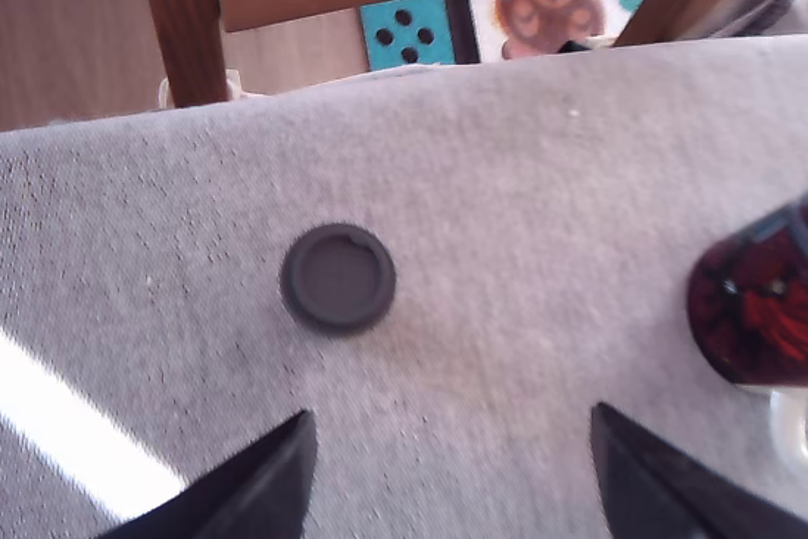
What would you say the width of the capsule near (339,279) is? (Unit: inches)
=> 1.3 inches
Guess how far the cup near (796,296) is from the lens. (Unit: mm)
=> 212 millimeters
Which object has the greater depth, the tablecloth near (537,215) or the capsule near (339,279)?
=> the tablecloth
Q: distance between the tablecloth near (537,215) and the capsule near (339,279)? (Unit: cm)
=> 10.0 centimeters
